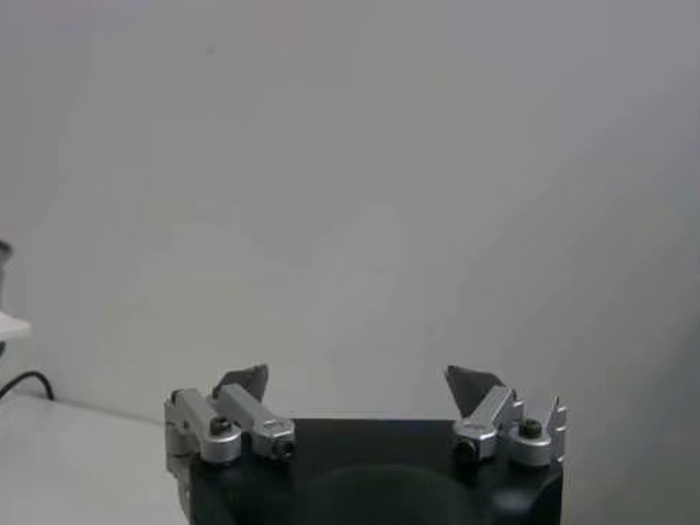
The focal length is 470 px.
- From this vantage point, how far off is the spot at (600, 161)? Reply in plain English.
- It's about 514 millimeters away.
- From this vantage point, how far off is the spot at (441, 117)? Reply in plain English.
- It's about 528 millimeters away.
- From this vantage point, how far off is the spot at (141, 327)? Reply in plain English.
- It's about 578 millimeters away.
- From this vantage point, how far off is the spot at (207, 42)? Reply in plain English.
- It's about 555 millimeters away.
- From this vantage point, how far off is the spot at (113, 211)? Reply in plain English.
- It's about 571 millimeters away.
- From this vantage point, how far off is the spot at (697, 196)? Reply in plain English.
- It's about 508 millimeters away.
